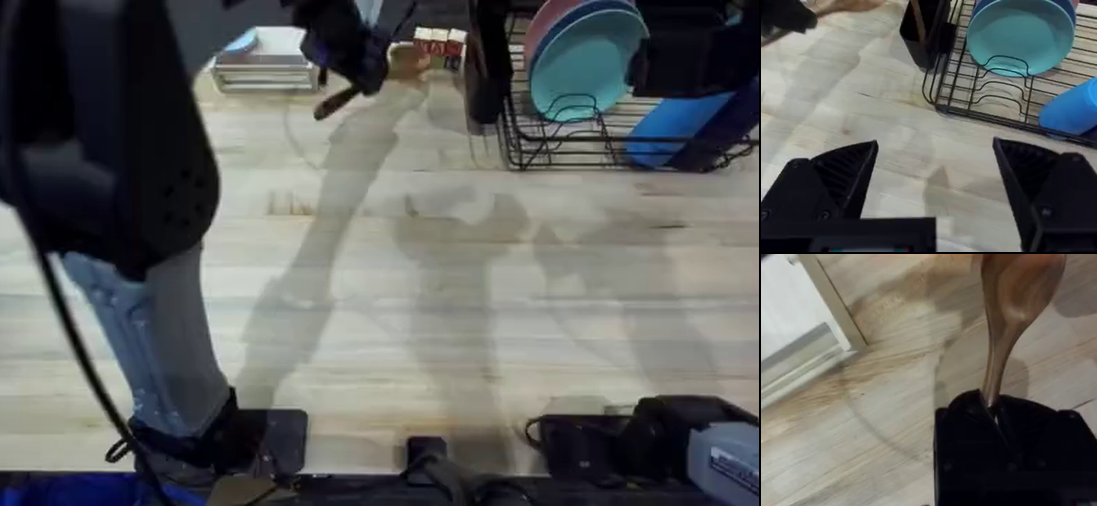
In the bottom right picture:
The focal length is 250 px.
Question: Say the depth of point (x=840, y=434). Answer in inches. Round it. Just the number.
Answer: 13

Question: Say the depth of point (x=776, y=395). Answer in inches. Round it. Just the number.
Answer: 12

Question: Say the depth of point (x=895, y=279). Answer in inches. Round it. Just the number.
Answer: 12

